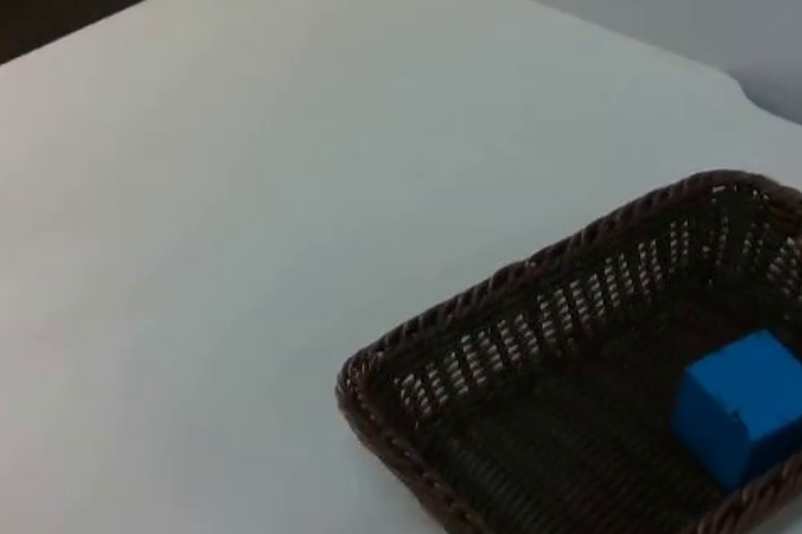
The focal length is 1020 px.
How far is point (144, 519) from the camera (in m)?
0.537
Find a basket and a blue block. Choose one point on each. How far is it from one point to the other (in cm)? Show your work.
Basket: pixel (518, 403), depth ≈ 56.2 cm
Blue block: pixel (753, 405), depth ≈ 48.1 cm
Difference across the image ≈ 10.1 cm
Depth difference = 56.2 - 48.1 = 8.1 cm
Distance = sqrt(difference across the image^2 + depth difference^2) = sqrt(10.1^2 + 8.1^2) = 12.9 cm
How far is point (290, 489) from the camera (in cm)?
54.5
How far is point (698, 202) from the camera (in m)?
0.601
